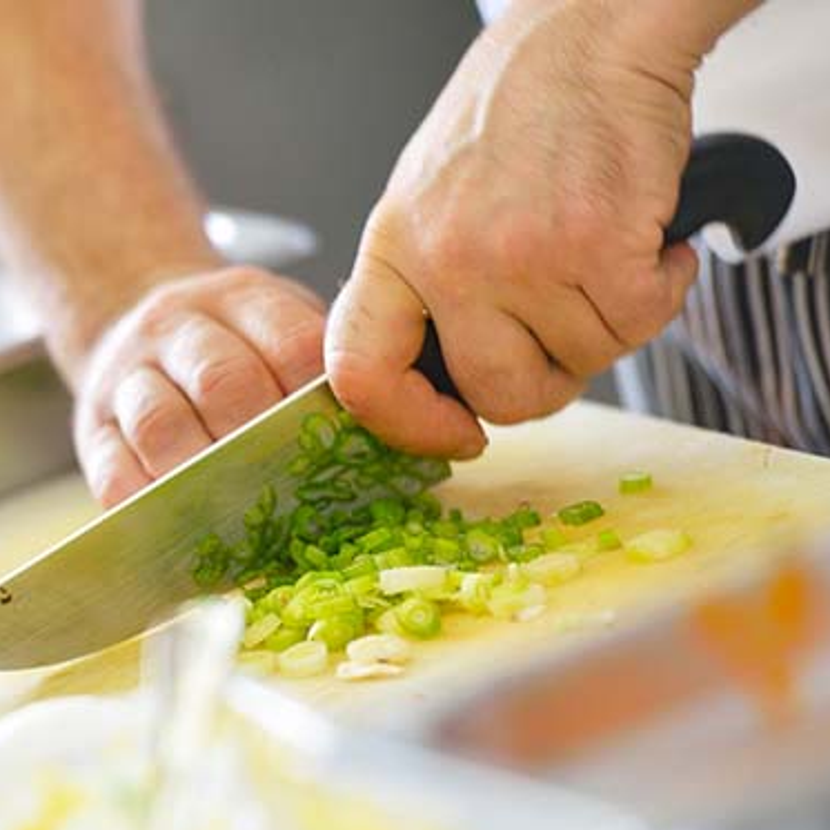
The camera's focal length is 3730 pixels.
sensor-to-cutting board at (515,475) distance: 1.26 m.
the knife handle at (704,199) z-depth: 1.21 m.
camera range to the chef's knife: 1.19 m.
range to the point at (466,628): 1.12 m.
